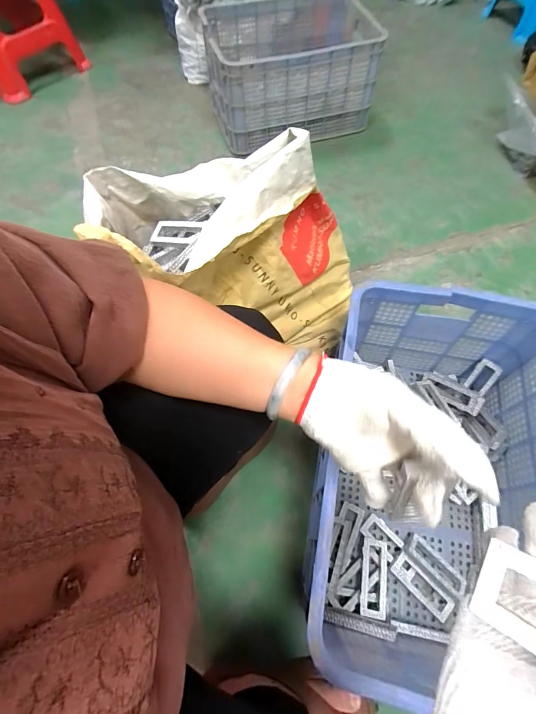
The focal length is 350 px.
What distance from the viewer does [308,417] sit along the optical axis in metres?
0.286

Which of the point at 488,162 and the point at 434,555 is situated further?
the point at 488,162

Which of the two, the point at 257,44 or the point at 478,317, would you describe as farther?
the point at 257,44

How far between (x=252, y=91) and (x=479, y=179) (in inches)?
31.29

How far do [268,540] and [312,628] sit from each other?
29.9 cm

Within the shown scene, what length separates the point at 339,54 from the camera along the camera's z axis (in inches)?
39.27

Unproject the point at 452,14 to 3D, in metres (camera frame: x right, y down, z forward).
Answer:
(0.940, -1.746, 1.682)

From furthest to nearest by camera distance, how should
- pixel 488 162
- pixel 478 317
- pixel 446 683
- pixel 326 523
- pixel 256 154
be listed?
pixel 488 162, pixel 478 317, pixel 256 154, pixel 326 523, pixel 446 683

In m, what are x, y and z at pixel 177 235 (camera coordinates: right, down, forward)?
(-0.142, -0.192, 0.554)

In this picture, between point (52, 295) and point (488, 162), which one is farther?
point (488, 162)

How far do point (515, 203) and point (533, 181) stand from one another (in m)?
0.147

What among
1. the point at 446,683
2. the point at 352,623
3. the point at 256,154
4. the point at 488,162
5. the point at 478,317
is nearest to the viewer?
the point at 446,683

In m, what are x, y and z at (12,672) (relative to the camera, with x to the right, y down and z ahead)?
(-0.100, 0.123, 0.149)

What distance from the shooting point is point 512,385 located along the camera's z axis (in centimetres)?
65.2

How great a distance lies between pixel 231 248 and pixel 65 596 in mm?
367

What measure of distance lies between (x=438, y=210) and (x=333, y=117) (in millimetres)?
491

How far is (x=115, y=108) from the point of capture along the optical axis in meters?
1.317

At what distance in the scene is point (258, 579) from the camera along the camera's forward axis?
658mm

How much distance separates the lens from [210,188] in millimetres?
547

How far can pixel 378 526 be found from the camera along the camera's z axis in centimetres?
66.8

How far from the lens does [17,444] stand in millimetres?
170

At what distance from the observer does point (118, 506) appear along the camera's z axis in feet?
0.675

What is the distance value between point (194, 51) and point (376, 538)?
1.696m
